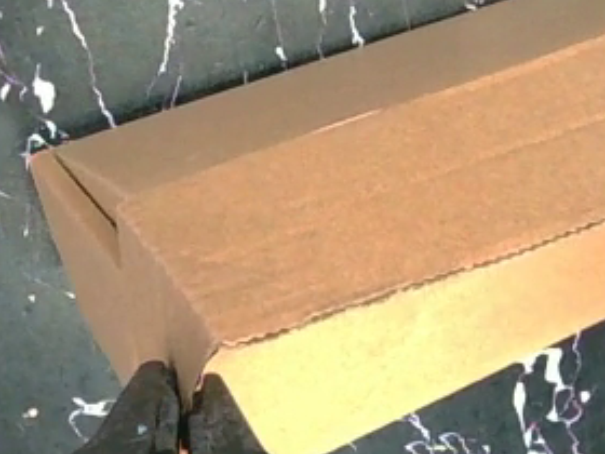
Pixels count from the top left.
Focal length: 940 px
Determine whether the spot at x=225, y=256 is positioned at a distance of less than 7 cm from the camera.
No
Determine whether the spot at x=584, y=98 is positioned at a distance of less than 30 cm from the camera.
Yes
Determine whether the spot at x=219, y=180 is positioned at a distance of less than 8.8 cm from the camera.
No
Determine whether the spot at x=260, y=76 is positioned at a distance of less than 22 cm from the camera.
No
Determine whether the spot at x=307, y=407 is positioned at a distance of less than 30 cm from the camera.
Yes
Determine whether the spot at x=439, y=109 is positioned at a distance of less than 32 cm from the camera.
Yes
